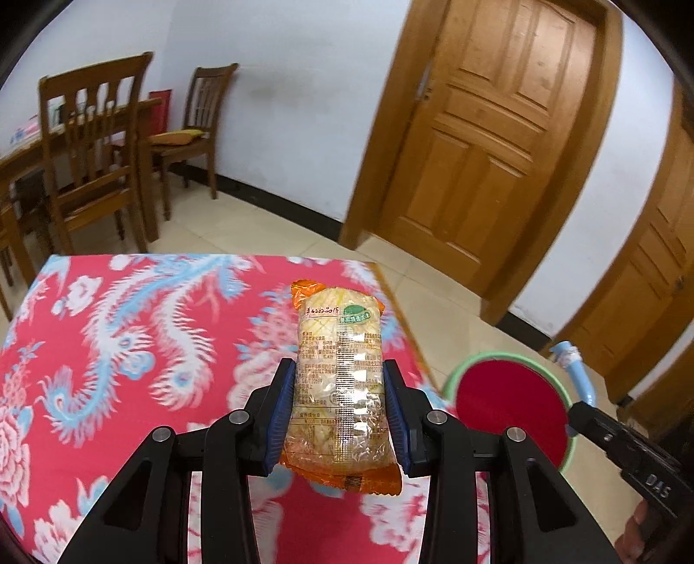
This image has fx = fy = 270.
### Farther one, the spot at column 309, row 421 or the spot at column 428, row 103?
the spot at column 428, row 103

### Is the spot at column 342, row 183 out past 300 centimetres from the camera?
no

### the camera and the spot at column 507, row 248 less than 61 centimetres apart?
no

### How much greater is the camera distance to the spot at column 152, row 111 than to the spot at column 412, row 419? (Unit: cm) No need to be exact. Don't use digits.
sixty-three centimetres

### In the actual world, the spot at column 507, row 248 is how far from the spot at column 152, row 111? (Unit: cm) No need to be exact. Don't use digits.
one hundred eighty-six centimetres

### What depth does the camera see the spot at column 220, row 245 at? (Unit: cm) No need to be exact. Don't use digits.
one hundred twenty-five centimetres

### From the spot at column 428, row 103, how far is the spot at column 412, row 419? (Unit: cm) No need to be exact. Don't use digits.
one hundred fifty-one centimetres

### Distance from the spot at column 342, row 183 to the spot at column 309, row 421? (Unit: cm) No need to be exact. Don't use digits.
one hundred thirty-five centimetres

